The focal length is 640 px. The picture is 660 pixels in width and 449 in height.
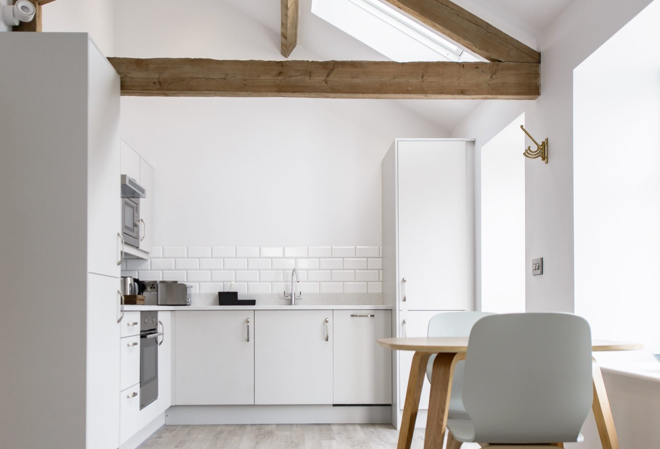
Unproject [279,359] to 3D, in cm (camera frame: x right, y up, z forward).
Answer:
(-38, -102, 476)

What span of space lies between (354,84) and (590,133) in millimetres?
1352

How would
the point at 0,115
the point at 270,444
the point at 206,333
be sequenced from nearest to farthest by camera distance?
the point at 0,115
the point at 270,444
the point at 206,333

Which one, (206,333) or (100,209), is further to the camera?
(206,333)

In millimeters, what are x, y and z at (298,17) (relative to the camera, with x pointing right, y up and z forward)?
(-259, 1657, 5238)

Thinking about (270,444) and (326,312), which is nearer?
(270,444)

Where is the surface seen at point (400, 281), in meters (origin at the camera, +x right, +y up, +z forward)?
(0.52, -0.42, 4.73)

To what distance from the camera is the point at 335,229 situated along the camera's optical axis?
549cm

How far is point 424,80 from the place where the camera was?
385cm

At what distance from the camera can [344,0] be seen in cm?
497

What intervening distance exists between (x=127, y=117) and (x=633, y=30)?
4012 millimetres

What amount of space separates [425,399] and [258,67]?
2.56 m

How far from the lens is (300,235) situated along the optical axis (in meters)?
5.47

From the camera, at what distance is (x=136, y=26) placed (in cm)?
569

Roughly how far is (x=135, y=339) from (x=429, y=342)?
2007 millimetres

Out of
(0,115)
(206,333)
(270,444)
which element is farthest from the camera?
(206,333)

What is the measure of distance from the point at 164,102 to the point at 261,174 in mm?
1032

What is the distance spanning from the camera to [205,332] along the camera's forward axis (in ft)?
15.6

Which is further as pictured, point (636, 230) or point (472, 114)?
point (472, 114)

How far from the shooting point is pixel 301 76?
12.5 feet

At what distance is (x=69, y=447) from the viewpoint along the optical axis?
2769mm

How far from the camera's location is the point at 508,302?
15.6ft

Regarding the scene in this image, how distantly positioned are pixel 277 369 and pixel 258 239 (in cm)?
121
